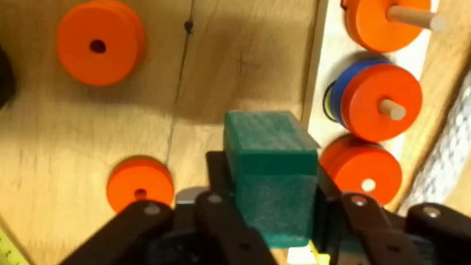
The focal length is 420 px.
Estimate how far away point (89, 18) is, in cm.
18.3
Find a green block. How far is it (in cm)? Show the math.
Location: (273, 198)
Opposite edges: (232, 179), (317, 179)
Size in pixels = 317 - 232 = 85 px
Physical size: about 2.8 cm
Depth = focal length * physical size / size in pixels = 420 * 2.8 / 85 = 13.8 cm
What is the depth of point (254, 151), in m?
0.140
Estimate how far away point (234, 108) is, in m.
0.228
